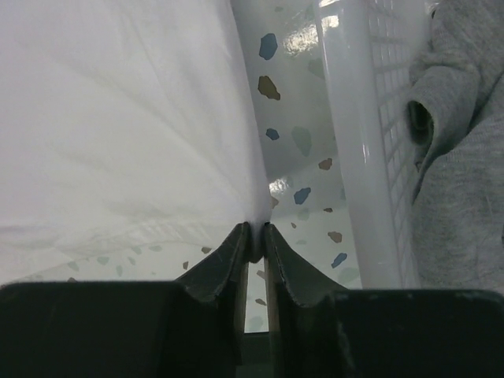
> To keep the part of the white plastic lattice basket at pixel [372, 38] in the shot while discarding one half, left or right, which half goes? Format: JSON
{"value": "left"}
> Within the frame, could more equal-width items be lined up side by side to the right of the cloth at pixel [457, 88] than to its left? Format: JSON
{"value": "no"}
> If x were measured leftward from the right edge, which of the white fabric at pixel [130, 147] and the image centre would have the higher x, the object or the centre? Format: JSON
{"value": "the object"}
> Rotating the image by a half turn, which half holds the white fabric at pixel [130, 147], left or right? Format: JSON
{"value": "right"}
